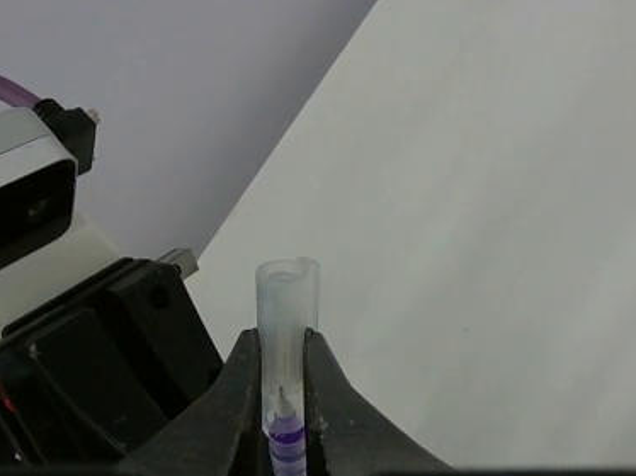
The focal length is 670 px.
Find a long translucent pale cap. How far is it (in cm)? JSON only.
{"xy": [288, 317], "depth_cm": 14.2}
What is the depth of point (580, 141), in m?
0.456
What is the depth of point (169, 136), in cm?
72.1
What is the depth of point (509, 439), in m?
0.386
